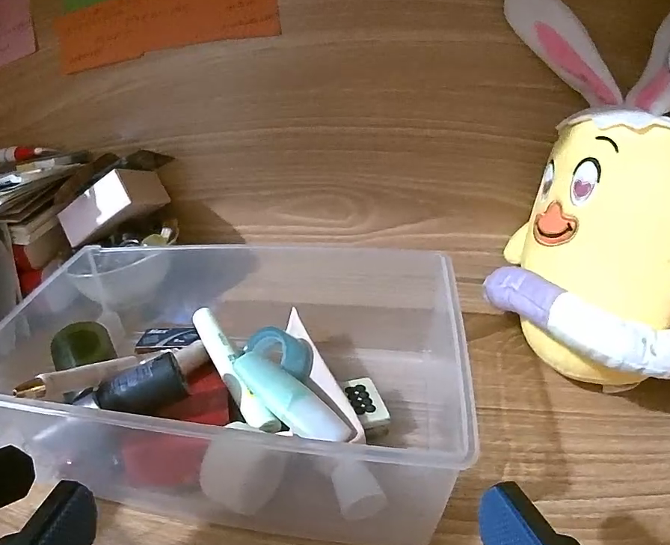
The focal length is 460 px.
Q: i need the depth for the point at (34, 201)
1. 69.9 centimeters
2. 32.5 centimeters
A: 2
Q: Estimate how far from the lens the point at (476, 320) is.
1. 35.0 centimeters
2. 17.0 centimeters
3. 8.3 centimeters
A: 1
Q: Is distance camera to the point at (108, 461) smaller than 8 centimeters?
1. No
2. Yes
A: 1
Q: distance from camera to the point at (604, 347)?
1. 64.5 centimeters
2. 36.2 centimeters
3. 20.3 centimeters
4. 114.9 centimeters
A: 3
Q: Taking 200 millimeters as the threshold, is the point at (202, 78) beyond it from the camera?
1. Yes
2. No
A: 1
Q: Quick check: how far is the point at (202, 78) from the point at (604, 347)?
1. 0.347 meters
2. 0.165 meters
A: 1
